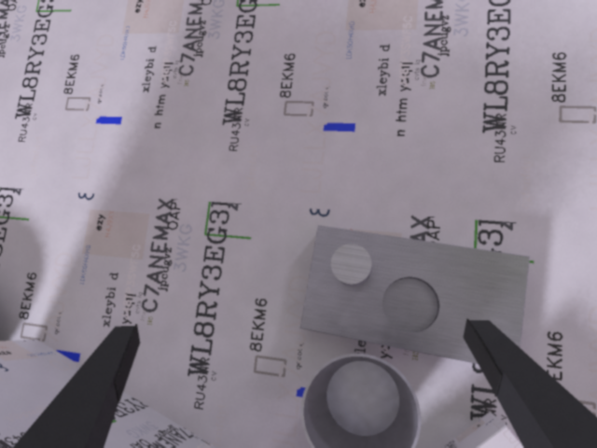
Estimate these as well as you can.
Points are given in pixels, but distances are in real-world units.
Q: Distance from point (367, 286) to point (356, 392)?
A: 7.5cm
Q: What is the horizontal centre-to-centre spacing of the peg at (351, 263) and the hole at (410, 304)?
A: 4.6cm
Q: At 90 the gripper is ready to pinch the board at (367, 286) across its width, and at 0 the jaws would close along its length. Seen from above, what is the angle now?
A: 12°
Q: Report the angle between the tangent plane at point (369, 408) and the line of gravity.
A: 90°
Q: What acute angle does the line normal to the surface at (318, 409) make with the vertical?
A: 83°
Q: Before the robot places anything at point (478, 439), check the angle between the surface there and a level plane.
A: 90°
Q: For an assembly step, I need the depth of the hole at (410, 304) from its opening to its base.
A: 1.2cm
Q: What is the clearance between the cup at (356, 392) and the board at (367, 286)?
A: 1.0cm
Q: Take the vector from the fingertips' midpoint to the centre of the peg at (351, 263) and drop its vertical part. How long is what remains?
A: 4.1cm
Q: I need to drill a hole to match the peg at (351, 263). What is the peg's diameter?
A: 2.7cm
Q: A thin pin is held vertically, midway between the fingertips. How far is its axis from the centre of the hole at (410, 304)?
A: 4.8cm
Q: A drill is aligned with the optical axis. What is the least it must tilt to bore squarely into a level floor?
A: 14°
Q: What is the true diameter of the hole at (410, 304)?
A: 3.8cm
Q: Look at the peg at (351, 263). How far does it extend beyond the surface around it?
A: 2.5cm
